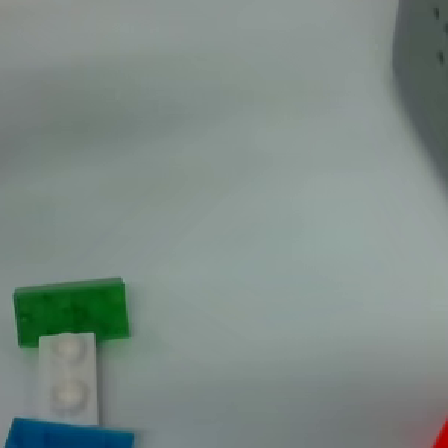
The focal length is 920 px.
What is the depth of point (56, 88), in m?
0.352
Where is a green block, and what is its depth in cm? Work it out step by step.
Position in the image: (79, 307)
Endpoints: (17, 319), (124, 308)
Apparent span = √((124 - 17)² + (319 - 308)²) = 108 px
True span ≈ 3.1 cm
Distance from the camera = focal length × true span / apparent span = 920 × 3.1 / 108 = 26.4 cm
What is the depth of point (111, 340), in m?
0.267
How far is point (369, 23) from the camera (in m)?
0.380
